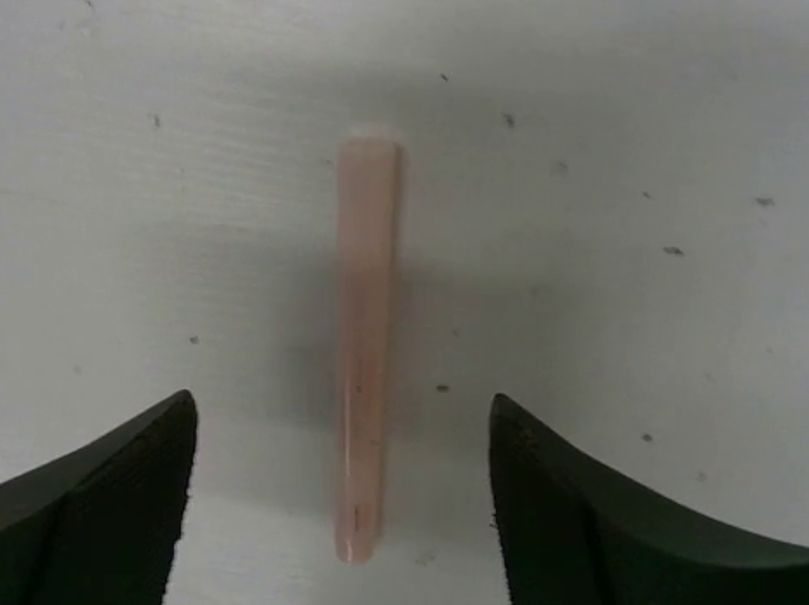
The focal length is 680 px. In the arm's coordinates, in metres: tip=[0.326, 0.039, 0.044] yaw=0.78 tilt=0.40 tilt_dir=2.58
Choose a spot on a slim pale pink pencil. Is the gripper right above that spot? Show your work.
Slim pale pink pencil: pixel (366, 159)
Spot straight below the gripper: (359, 326)
Gap right in the picture ≈ 0.001 m
Gap up in the picture ≈ 0.045 m
Picture right, in the arm's axes = (cos(yaw), sin(yaw)) = (cos(0.78), sin(0.78)) = (0.711, 0.703)
Picture up, in the arm's axes = (-sin(yaw), cos(yaw)) = (-0.703, 0.711)
Move = gap right · picture right + gap up · picture up = 0.001 · (0.711, 0.703) + 0.045 · (-0.703, 0.711) = (-0.031, 0.033) m
Target = tip + move = (0.326, 0.039) + (-0.031, 0.033) = (0.295, 0.072) m
Length of the move = √((-0.031)² + 0.033²) = 0.045 m
Lined up (within 0.02 m)? 0.045 ≥ 0.02, so no
